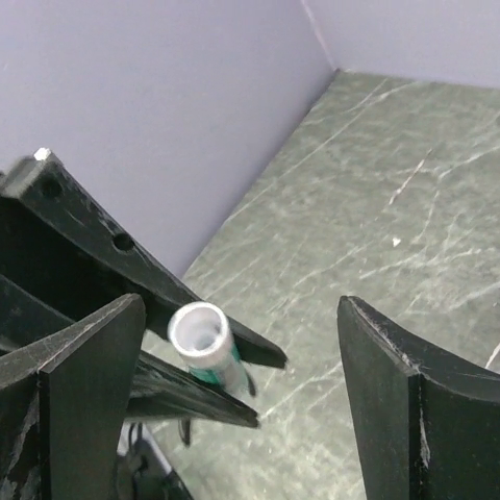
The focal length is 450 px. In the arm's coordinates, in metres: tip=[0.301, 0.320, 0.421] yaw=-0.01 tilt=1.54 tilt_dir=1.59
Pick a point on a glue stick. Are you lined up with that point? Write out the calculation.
Glue stick: at (199, 332)
Going straight down, the gripper lands at: (497, 491)
Offset right in the image: about -0.019 m
Offset up in the image: about -0.004 m
Image right, in the arm's axes = (cos(yaw), sin(yaw)) = (cos(-0.01), sin(-0.01)) = (1.000, -0.010)
Image up, in the arm's axes = (-sin(yaw), cos(yaw)) = (0.010, 1.000)
Move = offset right * image right + offset up * image up = -0.019 * (1.000, -0.010) + (-0.004) * (0.010, 1.000) = (-0.019, -0.004) m
Target = tip + move = (0.301, 0.320) + (-0.019, -0.004) = (0.282, 0.316) m
Length of the move = sqrt((-0.019)^2 + (-0.004)^2) = 0.019 m
Lined up (within 0.02 m)? 0.019 < 0.02, so yes
